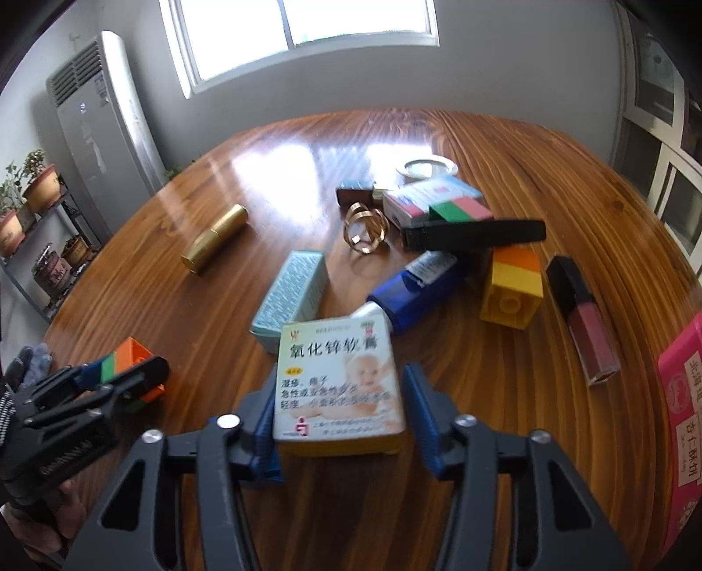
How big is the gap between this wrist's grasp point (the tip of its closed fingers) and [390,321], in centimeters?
3.6

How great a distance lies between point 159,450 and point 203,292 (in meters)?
0.170

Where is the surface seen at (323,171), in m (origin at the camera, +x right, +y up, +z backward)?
(-0.029, 0.169, -0.324)

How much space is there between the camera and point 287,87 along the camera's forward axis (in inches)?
38.21

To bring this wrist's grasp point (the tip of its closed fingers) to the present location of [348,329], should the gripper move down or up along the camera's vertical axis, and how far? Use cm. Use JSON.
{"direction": "up", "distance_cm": 2.5}

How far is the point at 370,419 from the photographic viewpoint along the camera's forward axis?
0.084m

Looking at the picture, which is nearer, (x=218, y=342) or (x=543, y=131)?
(x=218, y=342)

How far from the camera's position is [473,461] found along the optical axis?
5.8 cm

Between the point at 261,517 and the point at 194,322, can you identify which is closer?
the point at 261,517

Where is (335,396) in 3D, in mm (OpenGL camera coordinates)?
(-4, -33, -91)

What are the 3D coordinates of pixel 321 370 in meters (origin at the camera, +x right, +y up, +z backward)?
(-0.009, -0.026, -0.098)

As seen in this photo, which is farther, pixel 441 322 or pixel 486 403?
pixel 441 322

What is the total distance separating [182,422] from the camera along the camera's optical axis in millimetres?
133

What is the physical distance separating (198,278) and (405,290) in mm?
182

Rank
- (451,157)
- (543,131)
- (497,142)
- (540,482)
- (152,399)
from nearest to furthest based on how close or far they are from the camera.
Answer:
1. (540,482)
2. (152,399)
3. (451,157)
4. (497,142)
5. (543,131)

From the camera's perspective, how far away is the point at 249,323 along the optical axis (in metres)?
0.176

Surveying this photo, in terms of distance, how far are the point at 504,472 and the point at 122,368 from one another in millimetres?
204

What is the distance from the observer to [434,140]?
365mm

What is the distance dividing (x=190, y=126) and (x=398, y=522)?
1.844m

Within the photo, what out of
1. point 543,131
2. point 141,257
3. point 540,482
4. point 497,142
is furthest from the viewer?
point 543,131

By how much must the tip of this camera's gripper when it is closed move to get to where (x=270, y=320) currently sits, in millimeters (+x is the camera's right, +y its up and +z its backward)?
(-42, 26, -13)

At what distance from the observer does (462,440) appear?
7.0 centimetres

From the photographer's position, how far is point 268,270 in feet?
0.683

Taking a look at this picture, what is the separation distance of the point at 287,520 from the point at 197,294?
0.185 metres

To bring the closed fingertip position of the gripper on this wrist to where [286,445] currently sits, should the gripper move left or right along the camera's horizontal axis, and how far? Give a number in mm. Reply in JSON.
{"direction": "left", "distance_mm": 22}

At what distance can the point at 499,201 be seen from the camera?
23.0 centimetres

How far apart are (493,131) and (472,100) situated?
2.415 ft
